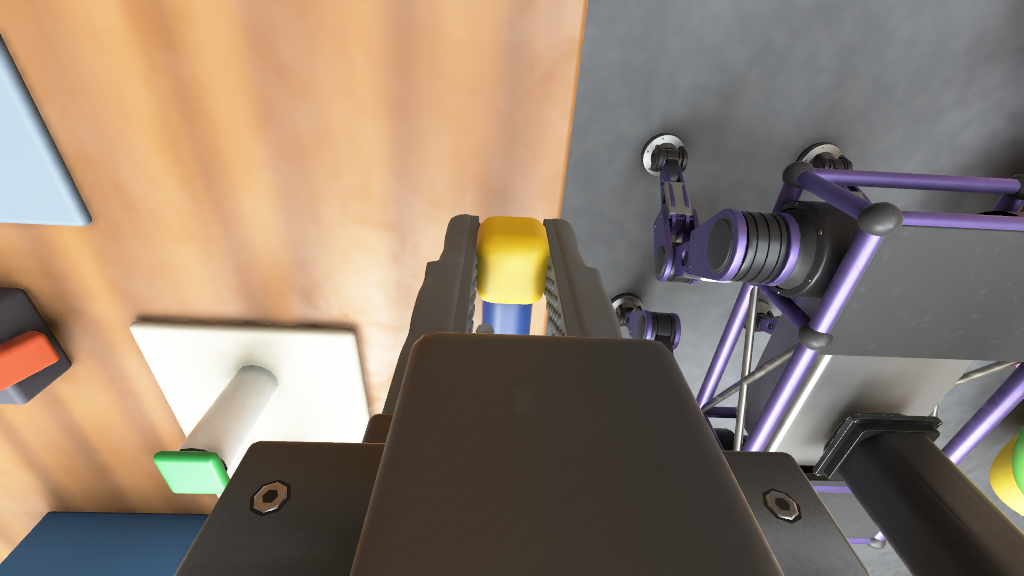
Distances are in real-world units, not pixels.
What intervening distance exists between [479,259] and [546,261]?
2.2 cm

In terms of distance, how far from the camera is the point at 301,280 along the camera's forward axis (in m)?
0.24

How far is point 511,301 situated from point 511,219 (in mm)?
28

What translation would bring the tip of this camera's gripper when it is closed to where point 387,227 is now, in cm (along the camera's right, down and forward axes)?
(-6.5, -1.2, 5.8)

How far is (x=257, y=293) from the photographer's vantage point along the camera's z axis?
246mm

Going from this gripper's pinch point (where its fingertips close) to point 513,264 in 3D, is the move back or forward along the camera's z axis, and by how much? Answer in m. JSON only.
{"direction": "back", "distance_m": 0.031}

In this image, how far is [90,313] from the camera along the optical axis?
0.826ft

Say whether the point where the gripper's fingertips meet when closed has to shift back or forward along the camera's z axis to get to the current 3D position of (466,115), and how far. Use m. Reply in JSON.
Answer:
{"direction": "forward", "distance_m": 0.029}

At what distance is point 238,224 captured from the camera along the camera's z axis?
0.22 m

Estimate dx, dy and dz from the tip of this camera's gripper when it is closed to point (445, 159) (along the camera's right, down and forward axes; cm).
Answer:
(-3.1, -4.2, 3.9)

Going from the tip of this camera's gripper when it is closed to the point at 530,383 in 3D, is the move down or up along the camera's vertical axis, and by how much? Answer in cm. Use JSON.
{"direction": "down", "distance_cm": 3.0}

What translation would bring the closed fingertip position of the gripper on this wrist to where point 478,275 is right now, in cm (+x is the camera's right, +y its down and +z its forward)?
(-1.0, 1.6, -2.6)

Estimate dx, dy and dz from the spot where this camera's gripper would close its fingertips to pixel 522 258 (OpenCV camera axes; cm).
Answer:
(0.4, 1.1, -3.2)

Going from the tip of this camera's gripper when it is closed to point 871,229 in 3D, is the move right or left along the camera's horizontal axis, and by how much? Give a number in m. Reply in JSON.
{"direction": "right", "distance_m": 0.355}

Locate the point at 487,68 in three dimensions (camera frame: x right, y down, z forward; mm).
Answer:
(-11, -95, 186)

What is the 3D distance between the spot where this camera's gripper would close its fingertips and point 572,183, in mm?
858

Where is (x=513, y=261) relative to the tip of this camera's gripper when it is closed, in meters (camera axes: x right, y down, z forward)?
(0.001, 0.012, -0.032)

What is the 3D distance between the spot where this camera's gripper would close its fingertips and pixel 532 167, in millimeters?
58

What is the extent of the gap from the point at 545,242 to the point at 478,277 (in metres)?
0.03

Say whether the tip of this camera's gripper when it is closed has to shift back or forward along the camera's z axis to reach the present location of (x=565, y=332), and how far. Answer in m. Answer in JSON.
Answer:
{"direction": "back", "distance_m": 0.061}
